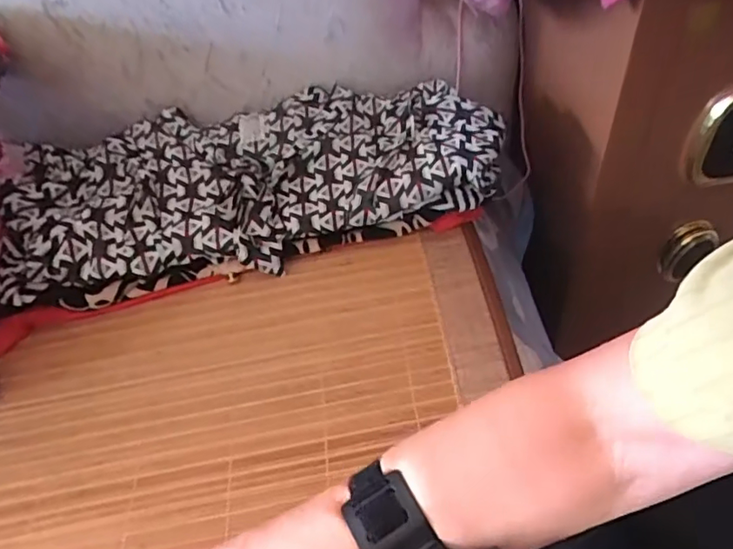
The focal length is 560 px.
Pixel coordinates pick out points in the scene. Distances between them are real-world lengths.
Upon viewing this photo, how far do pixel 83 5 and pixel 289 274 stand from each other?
328mm

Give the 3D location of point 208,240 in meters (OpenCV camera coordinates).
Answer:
(-0.142, -0.031, 0.521)

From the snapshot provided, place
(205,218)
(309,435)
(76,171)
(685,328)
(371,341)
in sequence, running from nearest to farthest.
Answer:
1. (685,328)
2. (309,435)
3. (371,341)
4. (205,218)
5. (76,171)

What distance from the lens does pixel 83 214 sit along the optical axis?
540mm

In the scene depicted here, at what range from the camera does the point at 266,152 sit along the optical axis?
1.939 feet

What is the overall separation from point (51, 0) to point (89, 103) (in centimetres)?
10.8

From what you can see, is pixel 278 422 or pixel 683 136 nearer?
pixel 278 422

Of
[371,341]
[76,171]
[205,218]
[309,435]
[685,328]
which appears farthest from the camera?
[76,171]

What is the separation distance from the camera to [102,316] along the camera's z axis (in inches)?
20.77

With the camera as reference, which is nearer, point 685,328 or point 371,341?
point 685,328

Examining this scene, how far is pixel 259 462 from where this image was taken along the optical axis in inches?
16.75

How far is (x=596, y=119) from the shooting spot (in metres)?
0.76

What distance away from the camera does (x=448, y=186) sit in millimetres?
532

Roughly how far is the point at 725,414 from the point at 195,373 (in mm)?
392

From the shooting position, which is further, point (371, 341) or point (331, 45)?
point (331, 45)

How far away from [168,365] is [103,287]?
101mm

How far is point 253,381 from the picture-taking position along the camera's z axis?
1.542ft

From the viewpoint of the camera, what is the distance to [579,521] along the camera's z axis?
0.28m

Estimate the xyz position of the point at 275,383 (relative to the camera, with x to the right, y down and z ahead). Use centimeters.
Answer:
(-7.4, 8.9, 46.6)

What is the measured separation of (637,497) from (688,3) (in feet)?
1.31

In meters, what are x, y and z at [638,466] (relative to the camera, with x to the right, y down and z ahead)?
(0.133, 0.094, 0.264)

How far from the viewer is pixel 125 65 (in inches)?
24.15

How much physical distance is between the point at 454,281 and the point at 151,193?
30.2cm
